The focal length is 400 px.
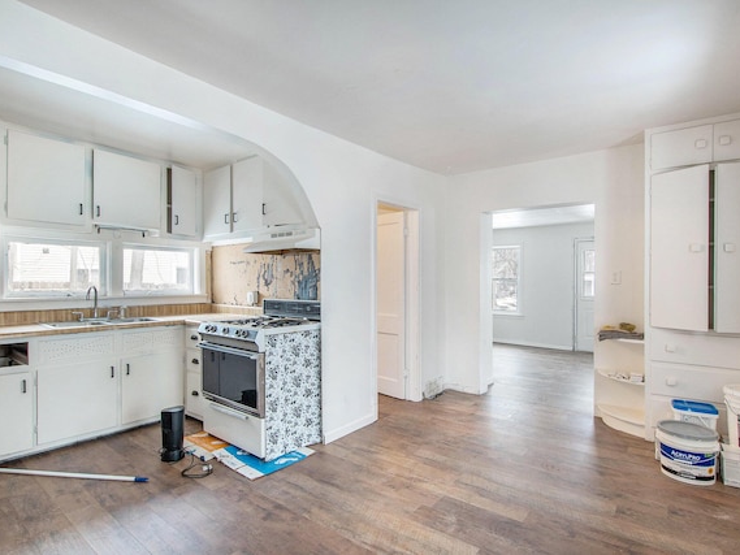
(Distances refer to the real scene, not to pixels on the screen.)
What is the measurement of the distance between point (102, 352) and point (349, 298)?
208 centimetres

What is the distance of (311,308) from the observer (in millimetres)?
3424

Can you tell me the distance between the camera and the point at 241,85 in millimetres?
2499

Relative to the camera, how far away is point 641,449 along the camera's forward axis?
3.19m

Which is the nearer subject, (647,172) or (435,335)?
(647,172)

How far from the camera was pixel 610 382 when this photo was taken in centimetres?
386

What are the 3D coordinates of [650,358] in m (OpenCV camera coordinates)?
(2.27, 0.65, 3.30)

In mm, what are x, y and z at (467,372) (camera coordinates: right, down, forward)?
(1145, 1117, 4752)

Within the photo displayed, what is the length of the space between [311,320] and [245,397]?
31.8 inches

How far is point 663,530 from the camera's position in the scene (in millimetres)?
2155

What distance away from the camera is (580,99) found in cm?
272

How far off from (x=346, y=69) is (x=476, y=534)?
8.65 ft

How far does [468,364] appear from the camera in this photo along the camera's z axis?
4.74 metres

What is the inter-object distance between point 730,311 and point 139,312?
16.6ft

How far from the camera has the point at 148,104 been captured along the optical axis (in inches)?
86.3

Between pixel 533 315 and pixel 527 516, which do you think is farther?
pixel 533 315

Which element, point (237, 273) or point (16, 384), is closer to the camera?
point (16, 384)

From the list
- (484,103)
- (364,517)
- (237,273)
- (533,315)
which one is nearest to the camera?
(364,517)

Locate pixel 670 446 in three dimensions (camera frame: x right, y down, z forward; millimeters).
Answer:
(2024, 1140, 2753)

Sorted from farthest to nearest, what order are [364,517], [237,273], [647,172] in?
1. [237,273]
2. [647,172]
3. [364,517]

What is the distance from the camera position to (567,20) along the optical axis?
73.3 inches

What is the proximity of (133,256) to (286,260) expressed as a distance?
171cm

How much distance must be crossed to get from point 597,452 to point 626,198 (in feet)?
7.41
